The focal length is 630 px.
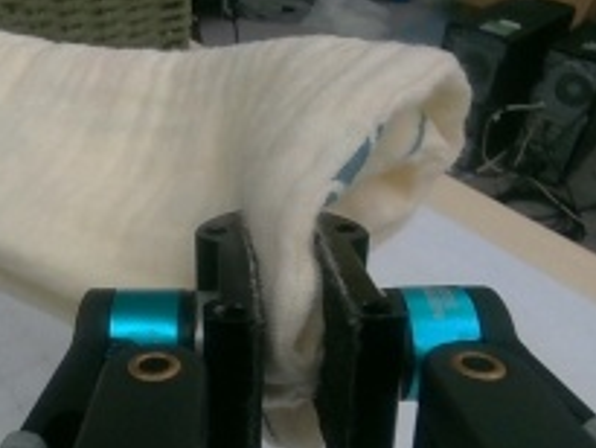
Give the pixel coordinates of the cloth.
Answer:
(33, 144)

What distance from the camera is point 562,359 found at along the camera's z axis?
1.127ft

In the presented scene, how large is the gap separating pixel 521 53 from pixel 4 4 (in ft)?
4.797

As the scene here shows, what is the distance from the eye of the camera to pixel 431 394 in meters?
0.069

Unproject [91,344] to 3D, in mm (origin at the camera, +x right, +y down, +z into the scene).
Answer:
(-25, 15, 75)

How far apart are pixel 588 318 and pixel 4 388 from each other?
31.1 cm

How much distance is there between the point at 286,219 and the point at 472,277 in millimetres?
309

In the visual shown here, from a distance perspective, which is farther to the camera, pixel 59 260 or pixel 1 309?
pixel 1 309

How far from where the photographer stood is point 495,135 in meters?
1.713

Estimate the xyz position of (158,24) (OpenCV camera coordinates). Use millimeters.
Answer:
(-103, -146, 459)

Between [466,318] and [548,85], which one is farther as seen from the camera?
[548,85]

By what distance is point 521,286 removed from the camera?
38.7 cm

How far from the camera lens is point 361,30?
8.299 feet

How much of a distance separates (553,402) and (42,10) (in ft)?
1.333

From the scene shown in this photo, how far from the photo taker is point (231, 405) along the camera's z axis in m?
0.076

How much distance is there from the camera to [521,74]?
5.478 ft

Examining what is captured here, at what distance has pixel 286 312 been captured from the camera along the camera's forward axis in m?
0.090

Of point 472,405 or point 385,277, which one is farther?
point 385,277
